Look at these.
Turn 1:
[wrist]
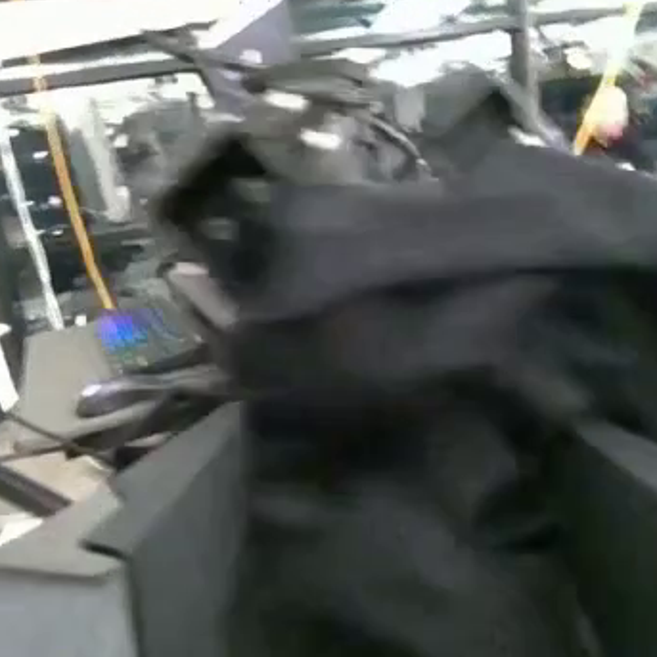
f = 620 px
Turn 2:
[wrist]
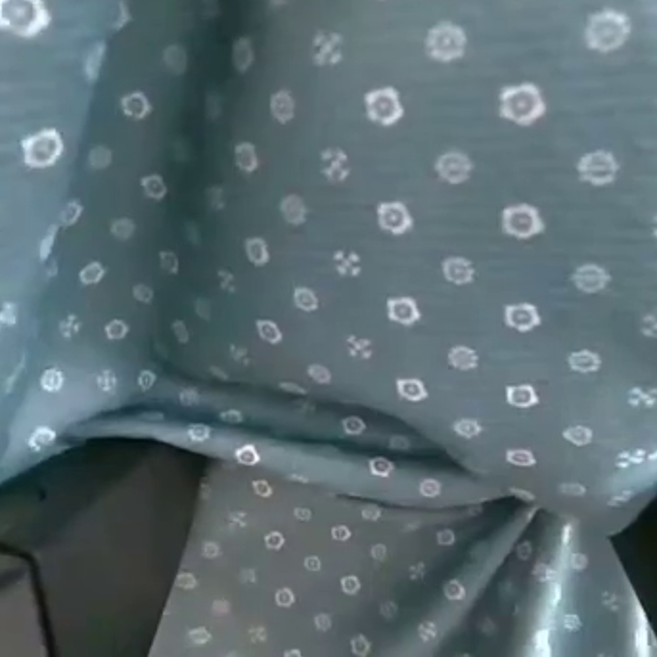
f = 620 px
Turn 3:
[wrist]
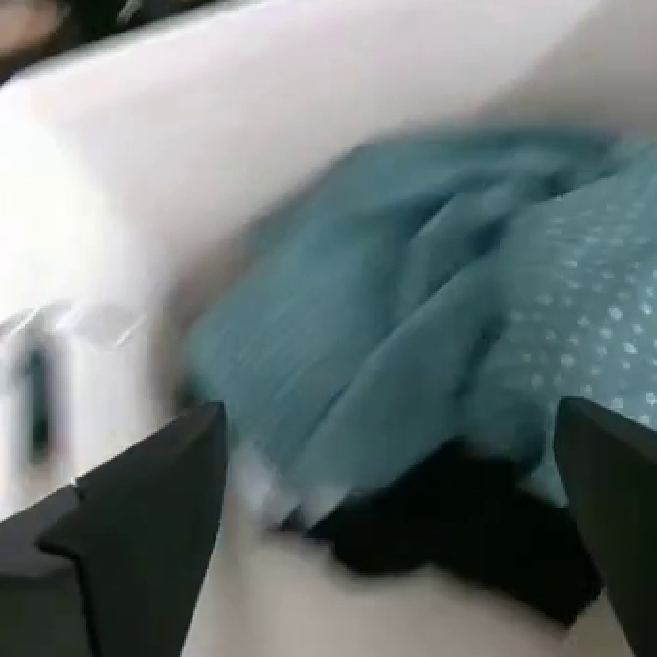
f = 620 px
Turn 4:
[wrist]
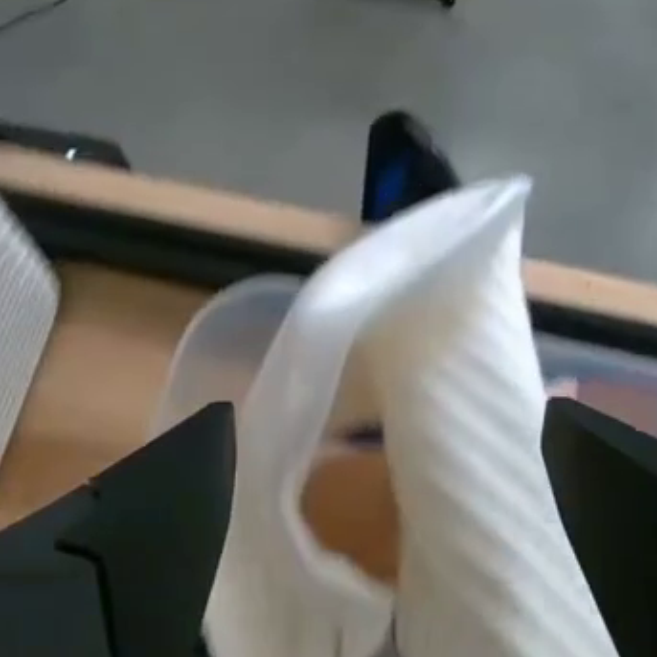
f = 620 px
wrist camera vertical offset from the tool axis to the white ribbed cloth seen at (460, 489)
Down 0.056 meters.

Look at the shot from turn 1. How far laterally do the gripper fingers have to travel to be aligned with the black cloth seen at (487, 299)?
Right 0.013 meters.

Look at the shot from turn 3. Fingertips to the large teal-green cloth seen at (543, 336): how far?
About 0.148 meters.

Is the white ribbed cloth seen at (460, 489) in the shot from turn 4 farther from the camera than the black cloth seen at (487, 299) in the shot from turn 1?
Yes.

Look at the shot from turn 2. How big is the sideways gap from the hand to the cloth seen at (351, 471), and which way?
Left 0.009 meters.

